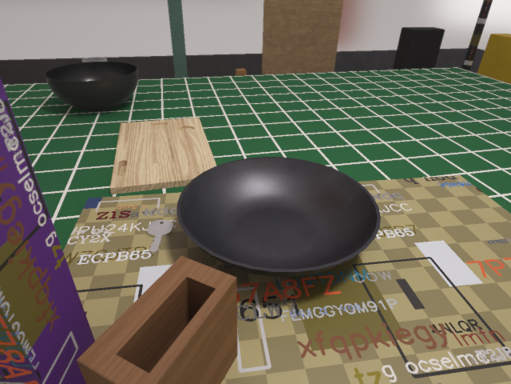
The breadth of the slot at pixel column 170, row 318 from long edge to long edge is 1.9 centimetres.
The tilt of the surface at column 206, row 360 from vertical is 0 degrees.
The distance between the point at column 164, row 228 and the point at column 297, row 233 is 13.4 centimetres.
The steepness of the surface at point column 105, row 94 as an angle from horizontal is 69 degrees.
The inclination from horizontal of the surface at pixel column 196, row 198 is 52 degrees.
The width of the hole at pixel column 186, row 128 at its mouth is 2.7 centimetres.
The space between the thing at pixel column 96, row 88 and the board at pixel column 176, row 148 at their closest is 6.6 centimetres.
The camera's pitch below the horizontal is 32 degrees.
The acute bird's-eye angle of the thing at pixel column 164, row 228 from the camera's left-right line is 88 degrees.
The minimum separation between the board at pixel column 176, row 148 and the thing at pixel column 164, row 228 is 7.4 centimetres.
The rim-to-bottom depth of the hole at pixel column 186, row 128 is 0.4 centimetres.
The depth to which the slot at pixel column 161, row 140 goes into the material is 0.3 centimetres.
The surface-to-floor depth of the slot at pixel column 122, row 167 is 0.8 centimetres.
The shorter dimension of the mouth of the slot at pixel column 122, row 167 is 1.0 centimetres.
